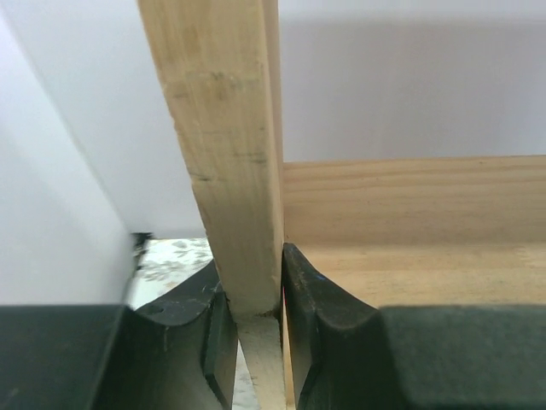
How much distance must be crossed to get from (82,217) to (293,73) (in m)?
0.31

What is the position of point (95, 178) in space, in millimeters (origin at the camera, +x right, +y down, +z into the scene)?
(-230, -39, 449)

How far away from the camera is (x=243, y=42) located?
4.8 centimetres

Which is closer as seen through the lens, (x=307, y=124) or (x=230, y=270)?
(x=230, y=270)

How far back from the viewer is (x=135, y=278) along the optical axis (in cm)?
49.9

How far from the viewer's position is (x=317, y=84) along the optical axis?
0.37 meters

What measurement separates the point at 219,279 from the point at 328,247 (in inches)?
5.95

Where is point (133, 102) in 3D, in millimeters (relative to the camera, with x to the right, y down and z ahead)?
(-147, -116, 368)

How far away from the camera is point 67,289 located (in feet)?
1.24

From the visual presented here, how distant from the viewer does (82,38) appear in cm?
31.7

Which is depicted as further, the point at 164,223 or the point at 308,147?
the point at 164,223

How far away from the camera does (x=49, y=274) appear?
0.35 metres

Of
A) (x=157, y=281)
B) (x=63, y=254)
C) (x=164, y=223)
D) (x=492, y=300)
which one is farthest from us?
(x=164, y=223)

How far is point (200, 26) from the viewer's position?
0.05m

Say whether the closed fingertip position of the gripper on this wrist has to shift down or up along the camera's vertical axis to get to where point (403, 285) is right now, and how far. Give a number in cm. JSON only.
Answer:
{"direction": "down", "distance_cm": 3.2}

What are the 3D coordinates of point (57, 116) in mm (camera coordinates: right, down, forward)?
(-237, -104, 376)

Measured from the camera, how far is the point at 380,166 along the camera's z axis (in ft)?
0.93

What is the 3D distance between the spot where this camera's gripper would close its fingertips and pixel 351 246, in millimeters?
107

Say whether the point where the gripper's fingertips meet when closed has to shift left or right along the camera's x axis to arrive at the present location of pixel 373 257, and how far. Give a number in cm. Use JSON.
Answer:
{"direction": "right", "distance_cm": 7.5}

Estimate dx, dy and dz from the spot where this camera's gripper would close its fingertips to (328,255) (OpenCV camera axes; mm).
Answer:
(44, 15, 82)

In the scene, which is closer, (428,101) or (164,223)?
(428,101)

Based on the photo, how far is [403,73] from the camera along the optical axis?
0.36 metres

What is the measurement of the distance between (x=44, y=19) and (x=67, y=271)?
0.849ft

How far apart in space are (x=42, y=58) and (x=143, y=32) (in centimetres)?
11.2

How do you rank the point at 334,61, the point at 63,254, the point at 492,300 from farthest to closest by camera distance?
the point at 63,254
the point at 334,61
the point at 492,300

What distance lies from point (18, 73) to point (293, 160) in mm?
307

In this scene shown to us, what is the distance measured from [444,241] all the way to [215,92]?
9.09 inches
